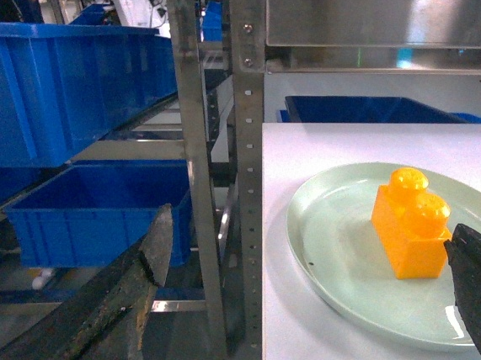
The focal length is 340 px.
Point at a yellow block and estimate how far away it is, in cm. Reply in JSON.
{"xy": [411, 224], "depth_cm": 21.9}
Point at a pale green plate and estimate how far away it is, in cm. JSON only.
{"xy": [324, 251], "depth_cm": 25.7}
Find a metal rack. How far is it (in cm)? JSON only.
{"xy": [195, 141], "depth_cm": 58.1}
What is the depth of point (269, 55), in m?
0.430
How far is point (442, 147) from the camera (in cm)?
42.5
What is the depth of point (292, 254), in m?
0.235
